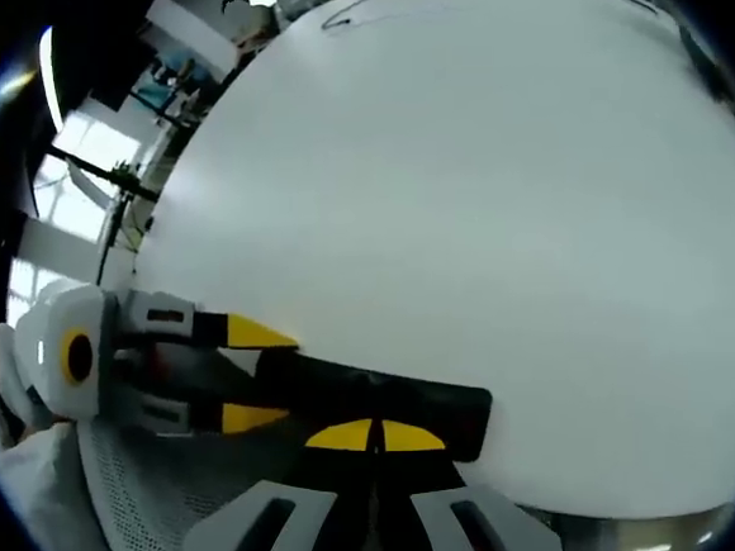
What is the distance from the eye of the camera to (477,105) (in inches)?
6.74

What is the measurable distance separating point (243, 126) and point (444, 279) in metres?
0.44

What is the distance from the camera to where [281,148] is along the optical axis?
27.7 centimetres

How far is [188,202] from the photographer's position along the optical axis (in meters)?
0.40

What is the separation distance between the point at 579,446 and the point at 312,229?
233mm

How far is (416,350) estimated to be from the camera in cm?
14.3

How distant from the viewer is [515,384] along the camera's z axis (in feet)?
0.37

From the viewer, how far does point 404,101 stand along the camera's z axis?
0.682ft

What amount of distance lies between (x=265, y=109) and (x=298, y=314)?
36.5cm

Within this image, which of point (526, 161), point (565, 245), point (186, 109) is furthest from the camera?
point (186, 109)

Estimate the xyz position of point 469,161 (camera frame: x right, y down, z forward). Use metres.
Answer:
(0.068, -0.078, 0.161)

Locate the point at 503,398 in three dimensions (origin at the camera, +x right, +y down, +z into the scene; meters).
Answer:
(0.069, 0.062, 0.113)

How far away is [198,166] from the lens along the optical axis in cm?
44.0

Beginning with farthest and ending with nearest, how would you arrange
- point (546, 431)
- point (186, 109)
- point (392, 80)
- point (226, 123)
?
point (186, 109), point (226, 123), point (392, 80), point (546, 431)

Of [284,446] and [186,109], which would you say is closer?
[284,446]

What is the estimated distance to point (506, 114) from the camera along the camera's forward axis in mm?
157

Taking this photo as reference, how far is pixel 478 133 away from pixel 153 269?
0.57 meters

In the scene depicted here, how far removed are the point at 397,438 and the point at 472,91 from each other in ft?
0.82

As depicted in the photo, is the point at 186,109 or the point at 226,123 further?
the point at 186,109

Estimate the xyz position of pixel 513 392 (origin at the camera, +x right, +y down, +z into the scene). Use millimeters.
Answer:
(74, 58, 112)

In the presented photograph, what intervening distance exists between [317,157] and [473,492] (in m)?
0.27

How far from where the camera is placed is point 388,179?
188 millimetres

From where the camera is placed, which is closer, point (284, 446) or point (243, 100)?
point (284, 446)
